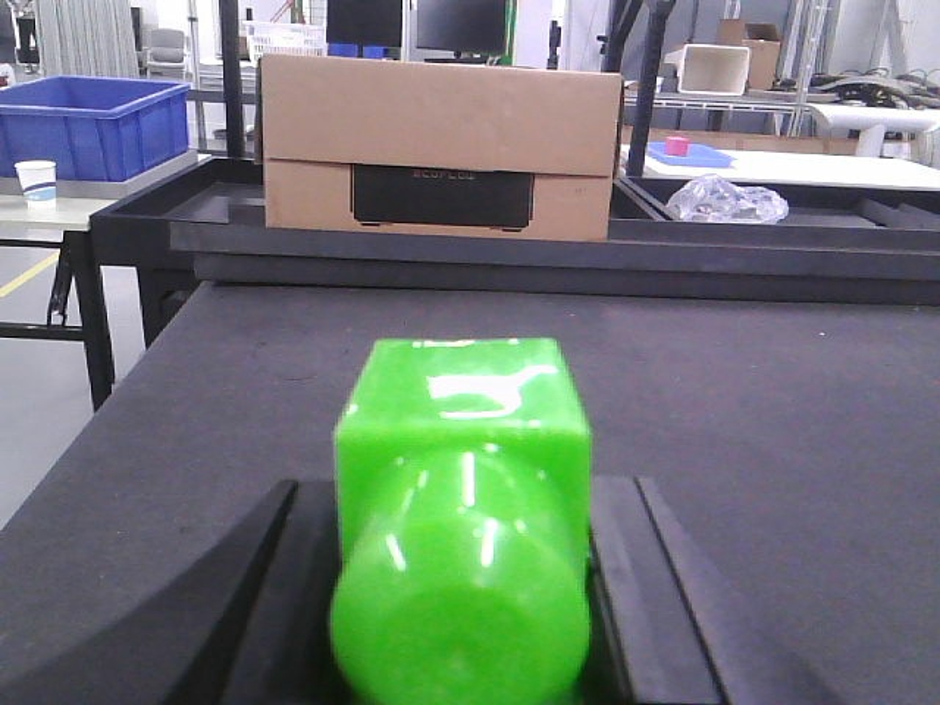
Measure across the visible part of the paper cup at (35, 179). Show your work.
True span ≈ 8.0 cm
Endpoints: (35, 160), (35, 204)
Span in pixels = 204 - 160 = 44 px
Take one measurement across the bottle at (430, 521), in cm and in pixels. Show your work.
True span ≈ 3.0 cm
Endpoints: (340, 521), (587, 523)
Span in pixels = sqrt((587 - 340)^2 + (523 - 521)^2) = 247 px
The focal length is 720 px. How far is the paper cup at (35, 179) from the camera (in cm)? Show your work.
Distance = focal length * true span / span in pixels = 720 * 8.0 / 44 = 130.9 cm
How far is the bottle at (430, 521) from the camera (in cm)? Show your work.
Distance = focal length * true span / span in pixels = 720 * 3.0 / 247 = 8.7 cm
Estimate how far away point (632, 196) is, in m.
1.669
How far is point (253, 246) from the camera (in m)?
0.923
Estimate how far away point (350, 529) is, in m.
0.088
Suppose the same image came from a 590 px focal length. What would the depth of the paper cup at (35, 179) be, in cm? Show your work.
Distance = focal length * true span / span in pixels = 590 * 8.0 / 44 = 107.3 cm
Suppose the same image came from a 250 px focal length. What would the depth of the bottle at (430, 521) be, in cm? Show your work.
Distance = focal length * true span / span in pixels = 250 * 3.0 / 247 = 3.0 cm
